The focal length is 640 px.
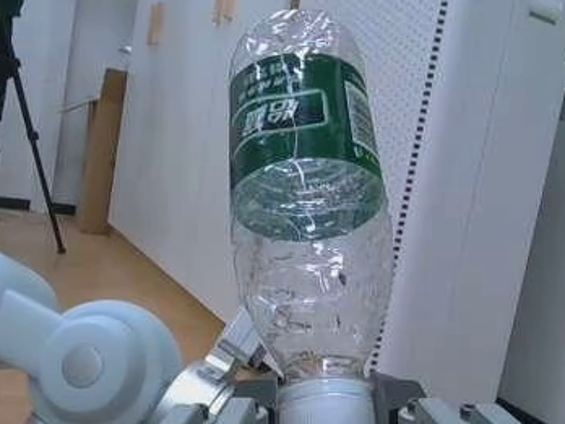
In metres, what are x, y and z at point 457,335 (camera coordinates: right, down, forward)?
(0.303, 0.215, 1.087)

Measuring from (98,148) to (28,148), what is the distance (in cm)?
52.1

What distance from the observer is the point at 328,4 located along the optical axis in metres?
1.33

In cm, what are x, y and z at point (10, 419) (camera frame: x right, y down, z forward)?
(-45.7, 35.0, 105.4)

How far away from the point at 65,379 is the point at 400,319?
73.7 cm

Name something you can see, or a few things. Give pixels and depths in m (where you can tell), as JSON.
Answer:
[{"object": "bottle", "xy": [306, 195]}, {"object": "cabinet", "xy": [182, 65], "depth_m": 2.129}]

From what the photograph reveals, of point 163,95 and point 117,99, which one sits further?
point 117,99

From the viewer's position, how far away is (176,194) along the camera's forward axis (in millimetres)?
2048

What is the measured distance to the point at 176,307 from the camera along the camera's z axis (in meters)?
1.93

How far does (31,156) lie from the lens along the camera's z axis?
320.8cm

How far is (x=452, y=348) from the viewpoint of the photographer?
108.8cm

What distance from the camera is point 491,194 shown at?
106.9cm

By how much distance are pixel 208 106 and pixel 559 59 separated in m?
1.03

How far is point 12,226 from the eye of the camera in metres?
2.77

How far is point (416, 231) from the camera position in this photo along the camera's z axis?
3.335 ft

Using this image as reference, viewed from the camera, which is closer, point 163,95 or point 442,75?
point 442,75

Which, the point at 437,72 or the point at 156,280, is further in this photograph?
the point at 156,280

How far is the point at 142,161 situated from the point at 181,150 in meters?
0.47
